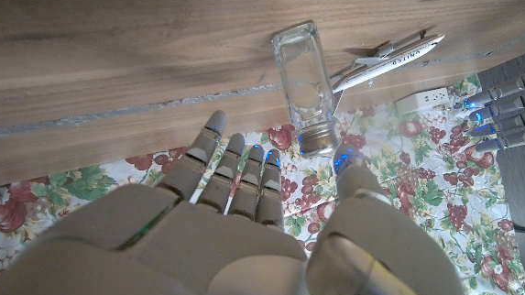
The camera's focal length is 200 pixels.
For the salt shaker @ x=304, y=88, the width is 3.8cm.
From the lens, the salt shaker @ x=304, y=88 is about 16.6cm away.
